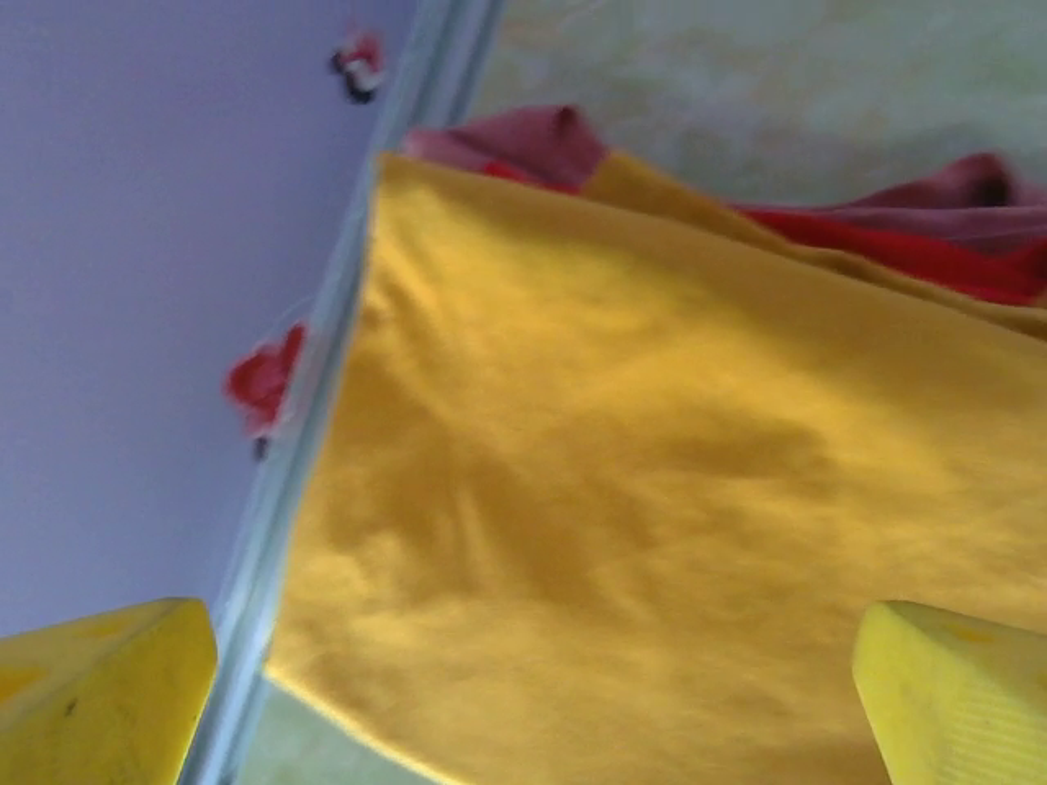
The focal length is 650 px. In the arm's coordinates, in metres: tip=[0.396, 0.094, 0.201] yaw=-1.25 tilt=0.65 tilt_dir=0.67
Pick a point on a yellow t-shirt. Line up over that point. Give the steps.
Yellow t-shirt: pixel (655, 491)
Spot straight below the gripper: (615, 523)
Offset right in the picture ~ 0.012 m
Offset up in the picture ~ 0.010 m
Picture right, in the arm's axes = (cos(yaw), sin(yaw)) = (cos(-1.25), sin(-1.25)) = (0.315, -0.949)
Picture up, in the arm's axes = (-sin(yaw), cos(yaw)) = (0.949, 0.315)
Move = offset right * picture right + offset up * picture up = 0.012 * (0.315, -0.949) + 0.010 * (0.949, 0.315) = (0.013, -0.008) m
New position = tip + move = (0.396, 0.094) + (0.013, -0.008) = (0.409, 0.086) m
Distance to move = sqrt(0.013**2 + (-0.008)**2) = 0.015 m
Lined up already (within 0.02 m)? 0.015 < 0.02, so yes
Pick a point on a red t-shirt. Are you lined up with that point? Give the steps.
Red t-shirt: pixel (916, 246)
Spot straight below the gripper: (615, 523)
Offset right in the picture ~ 0.092 m
Offset up in the picture ~ 0.087 m
Picture right, in the arm's axes = (cos(yaw), sin(yaw)) = (cos(-1.25), sin(-1.25)) = (0.315, -0.949)
Picture up, in the arm's axes = (-sin(yaw), cos(yaw)) = (0.949, 0.315)
Move = offset right * picture right + offset up * picture up = 0.092 * (0.315, -0.949) + 0.087 * (0.949, 0.315) = (0.112, -0.060) m
New position = tip + move = (0.396, 0.094) + (0.112, -0.060) = (0.508, 0.034) m
Distance to move = sqrt(0.112**2 + (-0.060)**2) = 0.127 m
Lined up (within 0.02 m)? 0.127 >= 0.02, so no
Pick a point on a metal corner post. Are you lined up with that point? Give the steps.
Metal corner post: pixel (285, 475)
Spot straight below the gripper: (615, 523)
Offset right in the picture ~ -0.204 m
Offset up in the picture ~ 0.005 m
Picture right, in the arm's axes = (cos(yaw), sin(yaw)) = (cos(-1.25), sin(-1.25)) = (0.315, -0.949)
Picture up, in the arm's axes = (-sin(yaw), cos(yaw)) = (0.949, 0.315)
Move = offset right * picture right + offset up * picture up = -0.204 * (0.315, -0.949) + 0.005 * (0.949, 0.315) = (-0.060, 0.195) m
New position = tip + move = (0.396, 0.094) + (-0.060, 0.195) = (0.336, 0.289) m
Distance to move = sqrt((-0.060)**2 + 0.195**2) = 0.204 m
Lined up (within 0.02 m)? 0.204 >= 0.02, so no
